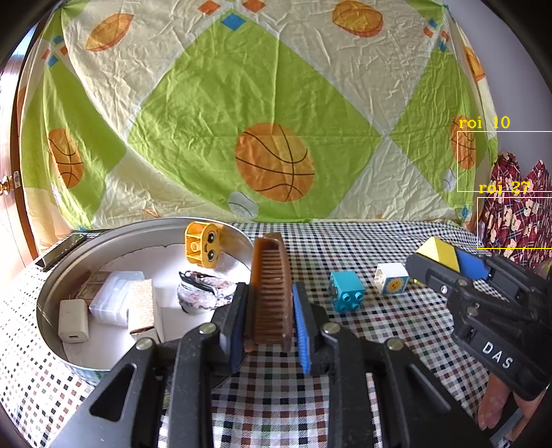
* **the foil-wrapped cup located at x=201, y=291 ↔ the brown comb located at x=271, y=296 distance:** 11.0 centimeters
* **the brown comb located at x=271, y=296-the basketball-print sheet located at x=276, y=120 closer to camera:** the brown comb
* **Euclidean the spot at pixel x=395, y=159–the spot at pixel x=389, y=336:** 38.5 centimeters
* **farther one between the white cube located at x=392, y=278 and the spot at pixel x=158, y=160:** the spot at pixel x=158, y=160
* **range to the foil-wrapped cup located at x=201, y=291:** 20.0 centimeters
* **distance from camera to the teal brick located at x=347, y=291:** 21.3 centimeters
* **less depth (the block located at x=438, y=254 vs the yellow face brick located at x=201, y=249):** the block
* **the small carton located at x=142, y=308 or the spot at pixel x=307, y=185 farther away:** the spot at pixel x=307, y=185
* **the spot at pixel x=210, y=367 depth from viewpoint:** 6.6 centimeters
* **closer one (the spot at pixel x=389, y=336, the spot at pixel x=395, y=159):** the spot at pixel x=389, y=336
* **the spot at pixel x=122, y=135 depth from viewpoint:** 32.6 centimeters
